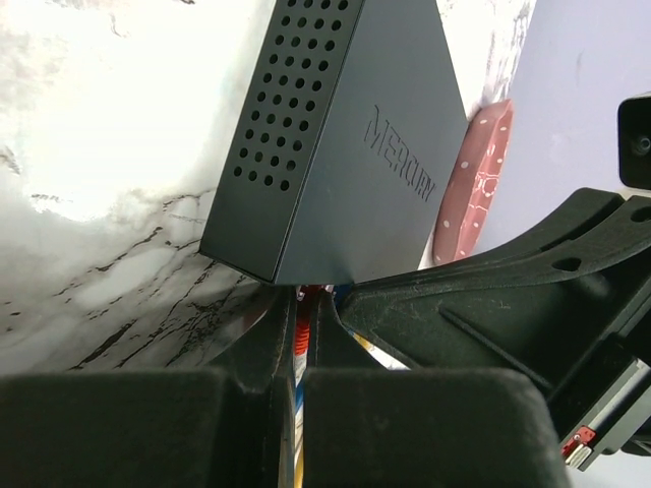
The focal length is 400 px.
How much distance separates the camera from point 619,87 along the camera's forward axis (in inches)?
20.14

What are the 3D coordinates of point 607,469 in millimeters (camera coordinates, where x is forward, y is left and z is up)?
(622, -441, -348)

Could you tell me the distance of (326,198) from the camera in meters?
0.106

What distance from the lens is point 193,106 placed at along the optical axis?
0.090 m

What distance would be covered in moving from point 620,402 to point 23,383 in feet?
0.540

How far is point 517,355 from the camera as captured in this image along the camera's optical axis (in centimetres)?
14.5

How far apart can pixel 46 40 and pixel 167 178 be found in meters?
0.034

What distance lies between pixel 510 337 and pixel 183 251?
0.118m

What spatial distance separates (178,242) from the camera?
9.9cm

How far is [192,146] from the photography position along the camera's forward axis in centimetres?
9.3

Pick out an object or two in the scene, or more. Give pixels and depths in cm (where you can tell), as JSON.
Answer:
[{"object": "switch", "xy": [346, 142], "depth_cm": 10.6}, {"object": "red plug", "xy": [301, 336]}]

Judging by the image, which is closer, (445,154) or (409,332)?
(409,332)

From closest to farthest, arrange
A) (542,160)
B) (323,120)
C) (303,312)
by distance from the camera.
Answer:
1. (323,120)
2. (303,312)
3. (542,160)

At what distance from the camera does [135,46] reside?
0.074 meters

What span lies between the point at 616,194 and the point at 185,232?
0.162 meters

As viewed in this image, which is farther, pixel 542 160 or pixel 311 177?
pixel 542 160

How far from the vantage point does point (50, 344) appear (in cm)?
7.8

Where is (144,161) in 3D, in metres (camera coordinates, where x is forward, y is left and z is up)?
(0.083, 0.039, 0.018)
